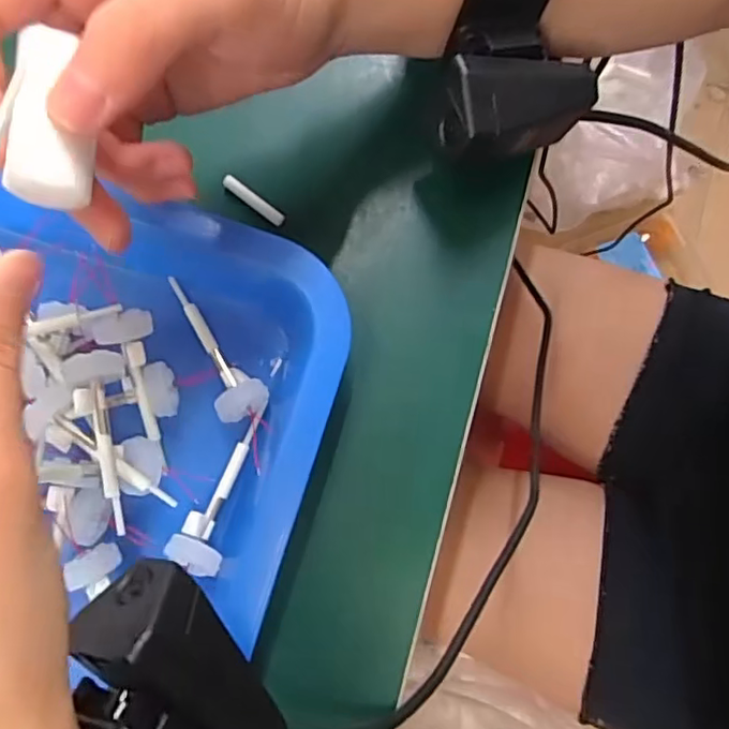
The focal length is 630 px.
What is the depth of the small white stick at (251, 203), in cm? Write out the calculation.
Edges: (223, 178), (283, 224)
Physical size ≈ 3.2 cm
Size in pixels = sqrt((283 - 223)^2 + (224 - 178)^2) = 76 px
Depth = focal length * physical size / size in pixels = 630 * 3.2 / 76 = 26.5 cm
